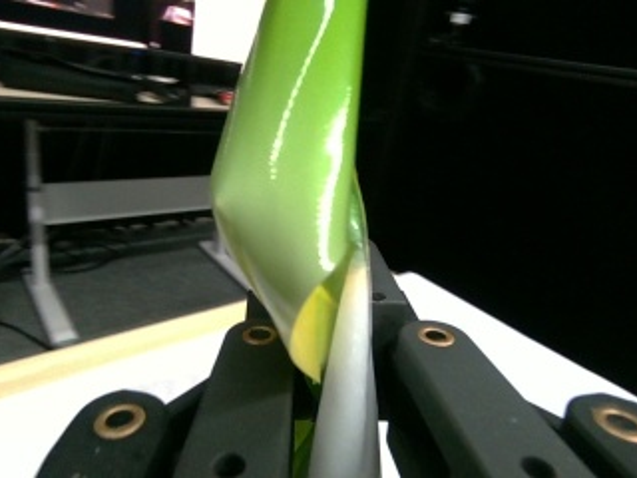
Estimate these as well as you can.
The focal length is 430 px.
Find the distance between the grey metal stand at pixel 98,200 and the camera. Report lengths in feet. No need to be exact.
Answer:
5
Depth to the point at 556,323, please. Report lengths in feet. No need to be exact.
Answer:
4
Distance of the point at 622,232 from the lens in feet? No need to be exact.
Answer:
4
Which of these two is further from the camera: the point at 56,295, the point at 263,327?
Answer:
point at 56,295
